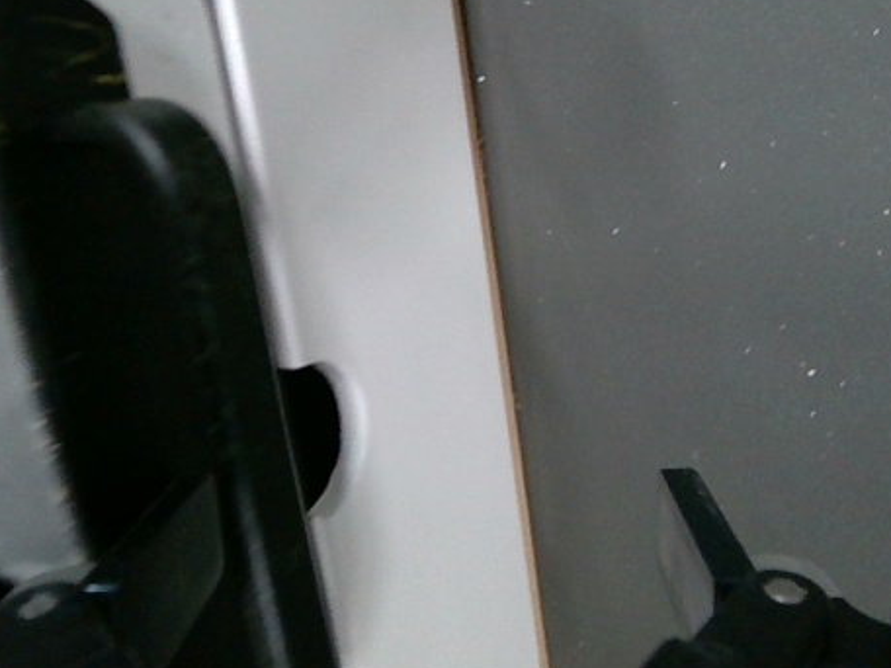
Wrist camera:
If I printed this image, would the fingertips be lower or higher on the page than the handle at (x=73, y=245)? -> lower
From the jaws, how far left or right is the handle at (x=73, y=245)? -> 6 centimetres to the left
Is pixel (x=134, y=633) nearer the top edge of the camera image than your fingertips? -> no
